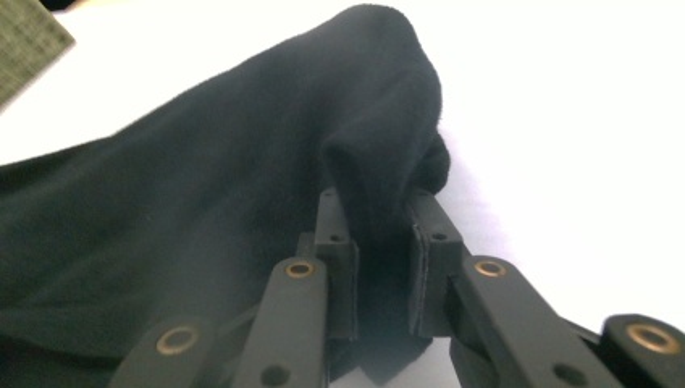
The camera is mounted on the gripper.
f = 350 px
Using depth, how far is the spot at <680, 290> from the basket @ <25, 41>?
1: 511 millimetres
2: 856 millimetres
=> 1: 511 millimetres
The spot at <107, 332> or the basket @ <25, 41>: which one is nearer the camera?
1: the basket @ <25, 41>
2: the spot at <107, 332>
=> 2: the spot at <107, 332>
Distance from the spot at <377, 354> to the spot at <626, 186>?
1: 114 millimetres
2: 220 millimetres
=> 1: 114 millimetres
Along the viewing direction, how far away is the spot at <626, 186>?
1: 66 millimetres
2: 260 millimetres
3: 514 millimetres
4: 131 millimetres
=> 4: 131 millimetres
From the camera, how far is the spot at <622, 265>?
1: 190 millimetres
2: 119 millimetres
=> 2: 119 millimetres
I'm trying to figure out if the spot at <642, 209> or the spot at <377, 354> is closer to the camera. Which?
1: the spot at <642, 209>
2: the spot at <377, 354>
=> 2: the spot at <377, 354>
